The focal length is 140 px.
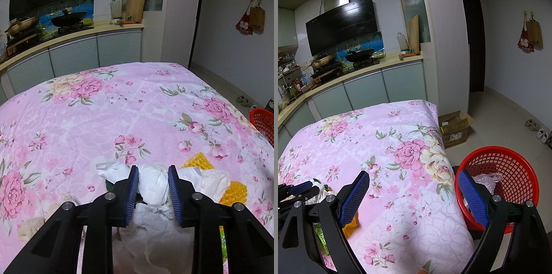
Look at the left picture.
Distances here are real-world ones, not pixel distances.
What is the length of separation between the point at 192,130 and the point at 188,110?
0.050 metres

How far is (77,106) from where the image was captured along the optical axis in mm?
258

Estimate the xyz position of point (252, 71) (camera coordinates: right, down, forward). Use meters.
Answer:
(1.531, -0.899, 1.259)

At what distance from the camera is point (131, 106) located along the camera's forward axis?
0.843 ft

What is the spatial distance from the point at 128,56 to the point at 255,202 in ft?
4.039

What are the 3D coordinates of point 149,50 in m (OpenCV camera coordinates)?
(0.081, -0.695, 0.977)

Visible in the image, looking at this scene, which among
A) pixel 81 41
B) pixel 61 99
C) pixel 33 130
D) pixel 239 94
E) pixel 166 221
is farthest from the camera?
pixel 239 94

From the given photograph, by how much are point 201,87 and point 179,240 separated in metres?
0.339

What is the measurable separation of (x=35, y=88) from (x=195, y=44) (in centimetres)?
250.7

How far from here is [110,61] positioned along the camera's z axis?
100.9cm

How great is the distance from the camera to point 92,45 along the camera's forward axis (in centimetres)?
83.9

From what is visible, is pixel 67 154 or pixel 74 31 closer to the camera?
pixel 67 154

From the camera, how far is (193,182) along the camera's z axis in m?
0.116

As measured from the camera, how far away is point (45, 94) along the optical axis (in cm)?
28.7

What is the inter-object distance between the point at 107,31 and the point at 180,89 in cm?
90.6

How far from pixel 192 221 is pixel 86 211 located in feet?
0.187

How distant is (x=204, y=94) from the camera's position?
0.290 meters

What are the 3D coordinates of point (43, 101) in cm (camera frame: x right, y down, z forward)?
(-22.3, -8.3, 27.2)

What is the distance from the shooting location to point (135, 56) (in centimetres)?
107.7

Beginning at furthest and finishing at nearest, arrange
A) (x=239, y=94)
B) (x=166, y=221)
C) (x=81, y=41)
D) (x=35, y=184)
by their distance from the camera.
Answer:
(x=239, y=94) → (x=81, y=41) → (x=35, y=184) → (x=166, y=221)

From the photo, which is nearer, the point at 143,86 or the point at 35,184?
the point at 35,184

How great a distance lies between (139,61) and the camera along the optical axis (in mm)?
1128
